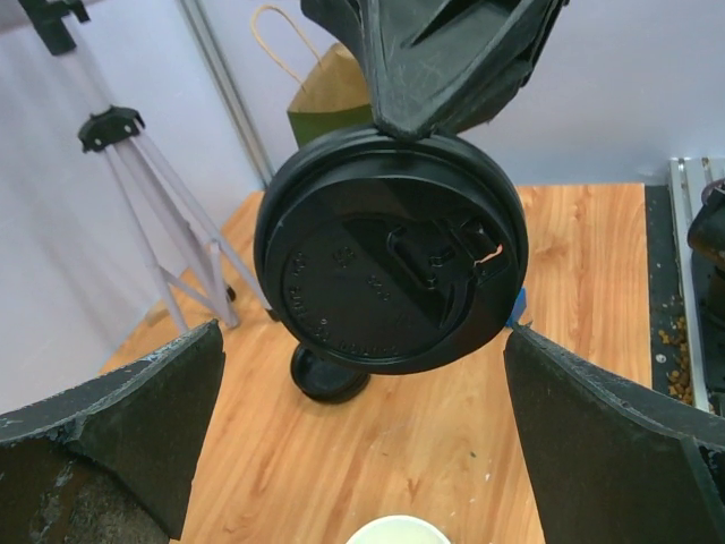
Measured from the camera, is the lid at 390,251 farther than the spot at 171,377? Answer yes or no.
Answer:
yes
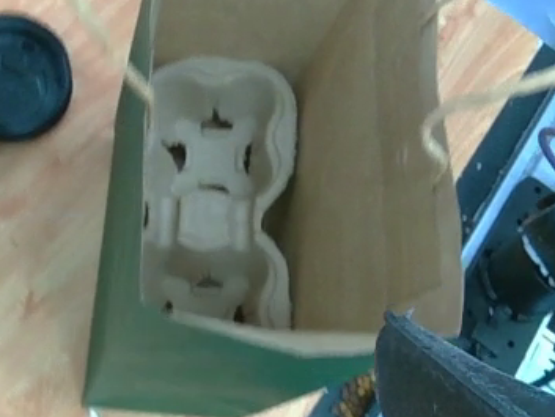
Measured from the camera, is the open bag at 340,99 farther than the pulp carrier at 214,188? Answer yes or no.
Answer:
no
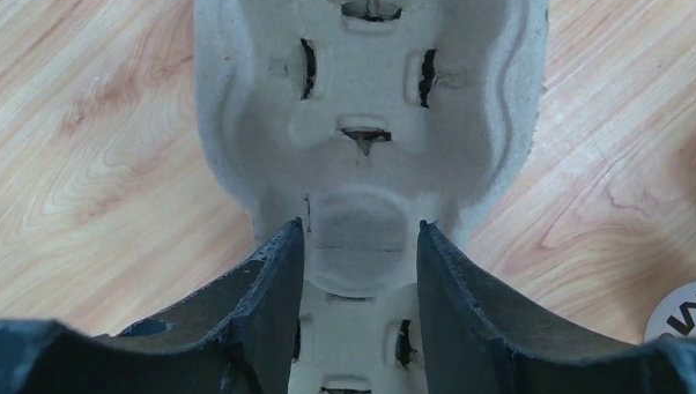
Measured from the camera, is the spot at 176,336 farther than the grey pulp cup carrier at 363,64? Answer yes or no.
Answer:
no
